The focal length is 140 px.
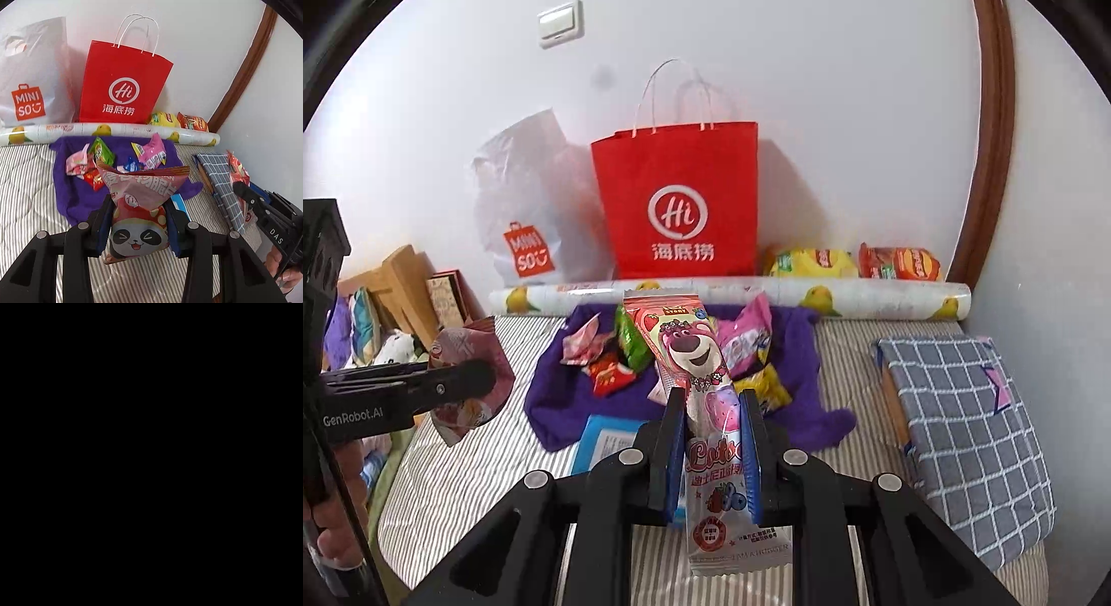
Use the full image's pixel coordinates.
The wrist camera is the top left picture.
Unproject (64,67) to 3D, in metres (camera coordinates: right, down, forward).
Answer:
(-0.201, -0.212, 0.256)

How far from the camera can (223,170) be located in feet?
1.71

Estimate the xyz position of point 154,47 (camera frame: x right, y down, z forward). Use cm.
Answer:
(2.0, -35.4, 39.4)

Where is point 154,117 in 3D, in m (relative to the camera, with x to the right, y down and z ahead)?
(0.012, -0.126, 0.526)

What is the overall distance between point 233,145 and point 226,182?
0.31m

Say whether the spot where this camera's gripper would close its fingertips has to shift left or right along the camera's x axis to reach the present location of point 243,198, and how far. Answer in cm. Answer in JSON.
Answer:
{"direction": "right", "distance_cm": 13.6}

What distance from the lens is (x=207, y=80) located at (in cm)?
57.5

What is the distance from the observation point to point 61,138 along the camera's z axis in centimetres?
31.3

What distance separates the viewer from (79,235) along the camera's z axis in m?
0.06

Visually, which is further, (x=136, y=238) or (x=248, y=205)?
(x=248, y=205)

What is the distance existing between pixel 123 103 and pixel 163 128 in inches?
6.16

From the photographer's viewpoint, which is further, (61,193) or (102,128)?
(102,128)

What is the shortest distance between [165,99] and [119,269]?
59.9 centimetres

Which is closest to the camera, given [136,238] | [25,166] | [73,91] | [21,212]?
[136,238]

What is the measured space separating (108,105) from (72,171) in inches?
8.38

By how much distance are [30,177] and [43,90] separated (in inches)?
8.14

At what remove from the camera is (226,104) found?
26.88 inches

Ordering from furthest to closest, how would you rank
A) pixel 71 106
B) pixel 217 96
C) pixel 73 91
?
pixel 217 96, pixel 73 91, pixel 71 106

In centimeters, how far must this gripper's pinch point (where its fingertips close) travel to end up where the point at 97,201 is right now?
19.4

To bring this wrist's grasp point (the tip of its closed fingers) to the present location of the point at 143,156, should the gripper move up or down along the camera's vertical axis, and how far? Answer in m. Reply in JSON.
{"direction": "up", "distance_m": 0.031}

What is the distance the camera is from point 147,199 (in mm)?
91

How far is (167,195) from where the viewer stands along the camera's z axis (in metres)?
0.10

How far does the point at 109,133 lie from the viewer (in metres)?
0.38

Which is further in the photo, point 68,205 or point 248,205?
point 68,205

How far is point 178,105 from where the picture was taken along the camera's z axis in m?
0.63

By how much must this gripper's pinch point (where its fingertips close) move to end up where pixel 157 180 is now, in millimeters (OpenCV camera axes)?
(17, -24, -29)

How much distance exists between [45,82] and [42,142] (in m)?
0.17
